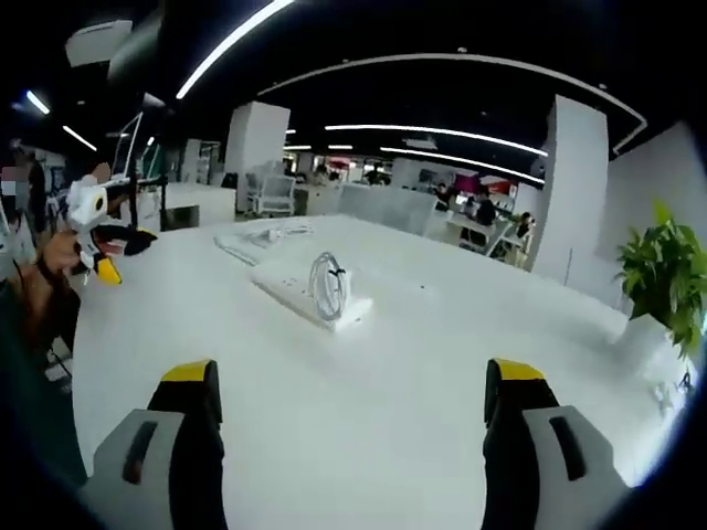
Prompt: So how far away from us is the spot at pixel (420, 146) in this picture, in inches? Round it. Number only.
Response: 176

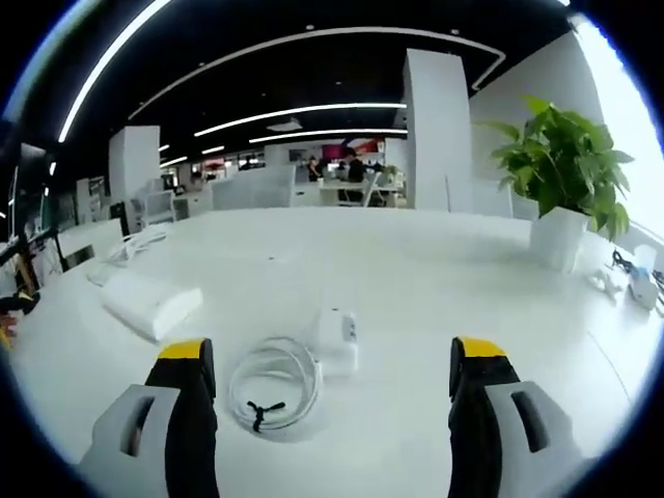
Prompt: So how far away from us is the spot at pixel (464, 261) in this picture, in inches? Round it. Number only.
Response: 14

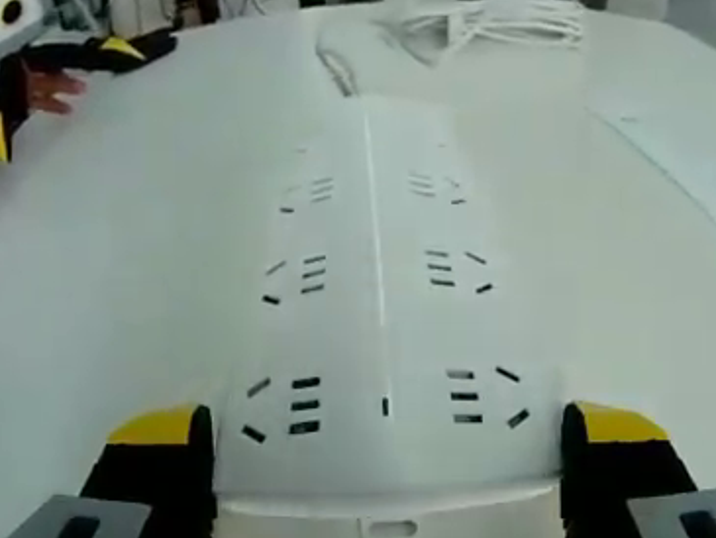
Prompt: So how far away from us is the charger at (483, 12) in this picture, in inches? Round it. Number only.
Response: 14

